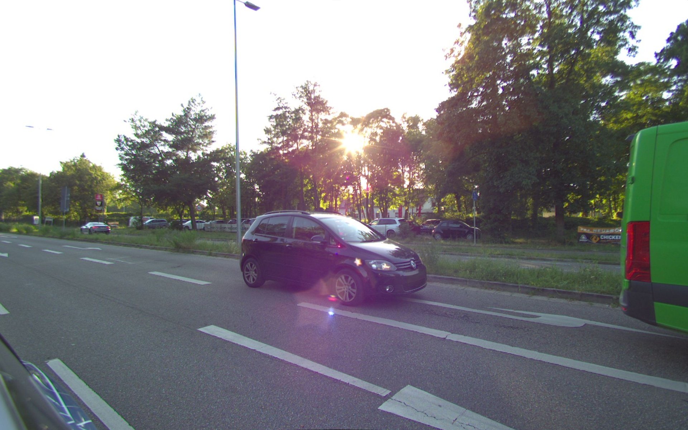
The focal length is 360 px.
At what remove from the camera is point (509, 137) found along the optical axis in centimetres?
2032

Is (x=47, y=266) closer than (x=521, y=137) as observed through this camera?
Yes

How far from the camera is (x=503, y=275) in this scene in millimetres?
7403

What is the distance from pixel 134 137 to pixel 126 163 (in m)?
5.16

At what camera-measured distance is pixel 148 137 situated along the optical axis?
37753 millimetres

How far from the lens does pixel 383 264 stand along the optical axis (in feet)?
19.3

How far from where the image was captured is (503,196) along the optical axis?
23.5 metres

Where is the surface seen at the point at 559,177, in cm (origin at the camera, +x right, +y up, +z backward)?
(1271, 204, -2056)

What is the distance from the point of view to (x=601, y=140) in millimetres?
20219

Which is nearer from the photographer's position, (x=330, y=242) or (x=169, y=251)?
(x=330, y=242)

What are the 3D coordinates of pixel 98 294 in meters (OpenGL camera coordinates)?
(-4.79, -1.56, -7.13)

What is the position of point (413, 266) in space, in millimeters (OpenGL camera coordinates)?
(1252, -852, -5988)

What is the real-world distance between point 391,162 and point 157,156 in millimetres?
28560

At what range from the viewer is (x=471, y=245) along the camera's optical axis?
2231 centimetres

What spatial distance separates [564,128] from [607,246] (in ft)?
21.0

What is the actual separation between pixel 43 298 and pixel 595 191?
79.6 ft

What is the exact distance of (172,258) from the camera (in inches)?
532

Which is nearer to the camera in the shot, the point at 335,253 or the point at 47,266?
the point at 335,253

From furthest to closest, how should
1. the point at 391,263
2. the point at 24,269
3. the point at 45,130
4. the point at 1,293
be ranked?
the point at 45,130 > the point at 24,269 > the point at 1,293 > the point at 391,263

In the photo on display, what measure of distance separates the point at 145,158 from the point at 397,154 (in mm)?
28330

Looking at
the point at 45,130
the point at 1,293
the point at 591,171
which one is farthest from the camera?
the point at 45,130

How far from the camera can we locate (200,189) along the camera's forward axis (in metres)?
37.1

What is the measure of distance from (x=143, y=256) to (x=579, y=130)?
20796 millimetres
